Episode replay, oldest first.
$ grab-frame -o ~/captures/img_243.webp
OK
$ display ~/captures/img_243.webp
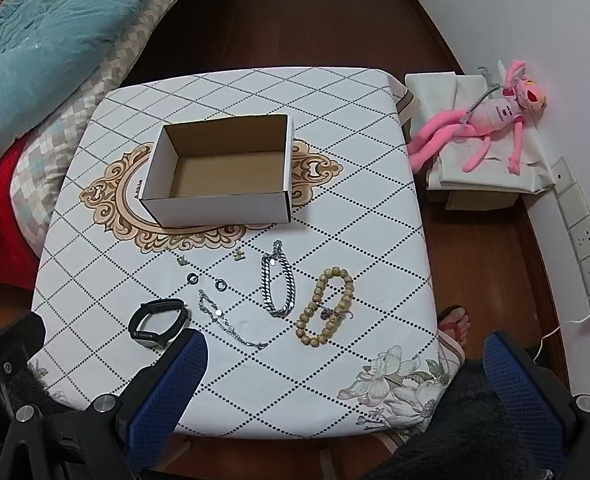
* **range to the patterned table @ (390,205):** 41 cm
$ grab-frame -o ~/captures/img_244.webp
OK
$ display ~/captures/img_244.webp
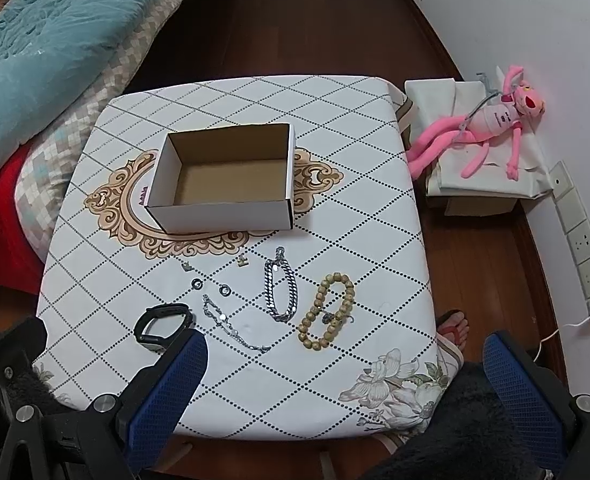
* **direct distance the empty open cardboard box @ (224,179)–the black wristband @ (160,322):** 21 cm
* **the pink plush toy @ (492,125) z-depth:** 73 cm
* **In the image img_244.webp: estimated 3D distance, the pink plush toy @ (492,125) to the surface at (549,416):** 88 cm
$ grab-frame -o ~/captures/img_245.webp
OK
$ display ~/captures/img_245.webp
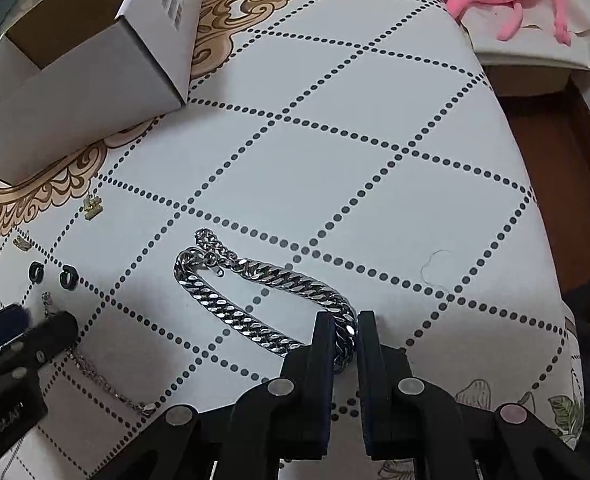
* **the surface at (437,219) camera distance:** 13 cm
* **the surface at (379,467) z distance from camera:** 11 cm
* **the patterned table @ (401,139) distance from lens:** 14 cm
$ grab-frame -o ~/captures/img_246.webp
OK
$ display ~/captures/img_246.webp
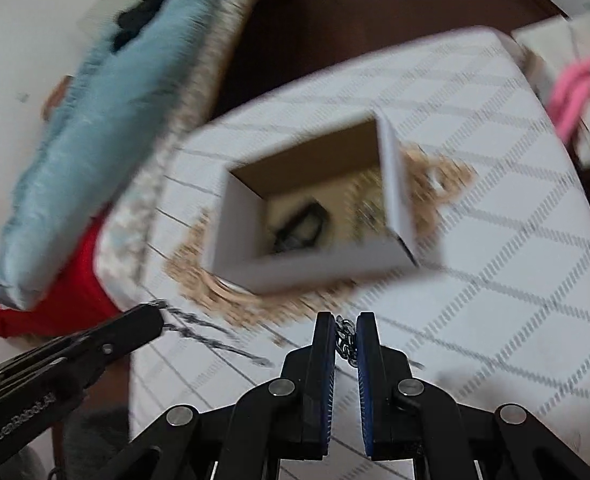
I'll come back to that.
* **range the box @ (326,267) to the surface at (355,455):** 16 cm
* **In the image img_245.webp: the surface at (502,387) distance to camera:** 11 cm
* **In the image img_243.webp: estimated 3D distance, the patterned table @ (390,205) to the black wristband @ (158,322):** 32 cm
